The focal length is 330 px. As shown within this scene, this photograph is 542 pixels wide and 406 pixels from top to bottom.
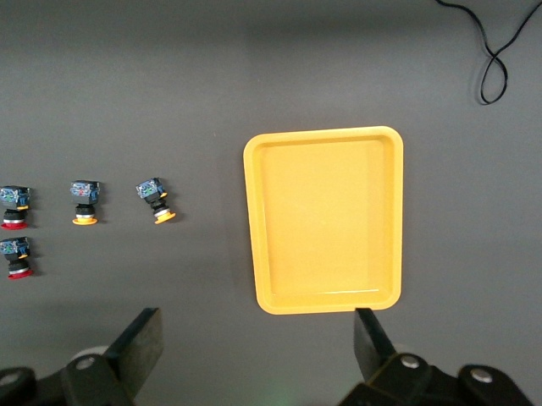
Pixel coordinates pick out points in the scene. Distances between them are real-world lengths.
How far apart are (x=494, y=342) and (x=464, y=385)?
707mm

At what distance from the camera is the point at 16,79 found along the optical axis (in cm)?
57.0

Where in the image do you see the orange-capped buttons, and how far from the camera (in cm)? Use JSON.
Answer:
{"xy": [85, 201], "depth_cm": 59.2}

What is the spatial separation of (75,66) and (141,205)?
26.4 centimetres

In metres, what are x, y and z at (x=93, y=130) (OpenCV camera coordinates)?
(-0.324, -0.133, 0.585)

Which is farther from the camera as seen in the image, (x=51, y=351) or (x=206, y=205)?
(x=51, y=351)

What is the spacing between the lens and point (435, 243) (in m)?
0.603

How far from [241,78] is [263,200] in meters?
0.213

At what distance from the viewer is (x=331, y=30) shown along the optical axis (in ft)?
1.741

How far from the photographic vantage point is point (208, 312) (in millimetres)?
658

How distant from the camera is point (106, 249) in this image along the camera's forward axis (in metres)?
0.637

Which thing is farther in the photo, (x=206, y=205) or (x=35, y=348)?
(x=35, y=348)

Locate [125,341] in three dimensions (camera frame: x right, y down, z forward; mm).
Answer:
(-54, 51, 120)

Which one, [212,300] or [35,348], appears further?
[35,348]

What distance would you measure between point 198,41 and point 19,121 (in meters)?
0.359

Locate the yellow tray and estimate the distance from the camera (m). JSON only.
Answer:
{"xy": [327, 218], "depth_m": 0.599}

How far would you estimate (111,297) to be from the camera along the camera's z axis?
2.166 feet

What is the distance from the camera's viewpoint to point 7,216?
0.604m

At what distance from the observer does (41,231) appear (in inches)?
24.98
